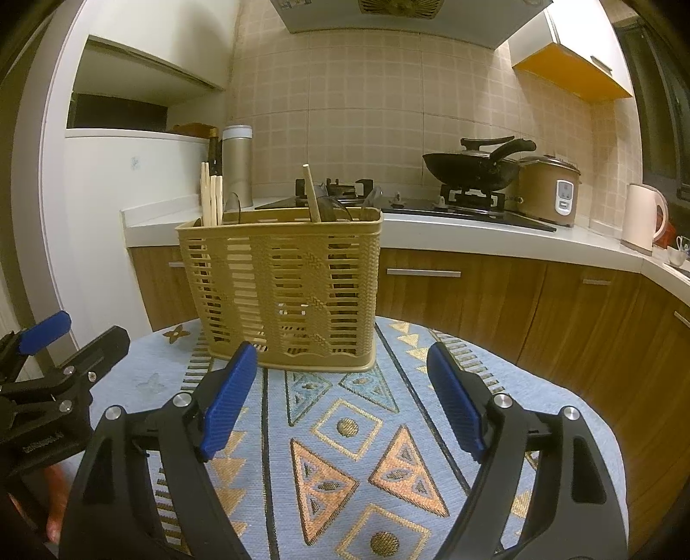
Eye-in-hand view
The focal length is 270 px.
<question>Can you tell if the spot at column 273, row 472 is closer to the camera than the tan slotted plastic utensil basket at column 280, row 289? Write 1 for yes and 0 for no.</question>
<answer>1</answer>
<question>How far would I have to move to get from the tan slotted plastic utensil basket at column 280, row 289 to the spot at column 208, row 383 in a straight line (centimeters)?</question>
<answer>14.1</answer>
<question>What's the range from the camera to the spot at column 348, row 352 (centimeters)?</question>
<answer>24.5</answer>
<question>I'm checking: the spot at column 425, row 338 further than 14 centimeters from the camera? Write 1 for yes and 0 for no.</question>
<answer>1</answer>
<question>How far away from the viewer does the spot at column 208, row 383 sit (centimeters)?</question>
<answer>8.0</answer>
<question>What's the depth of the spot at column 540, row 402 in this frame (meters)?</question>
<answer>0.186</answer>
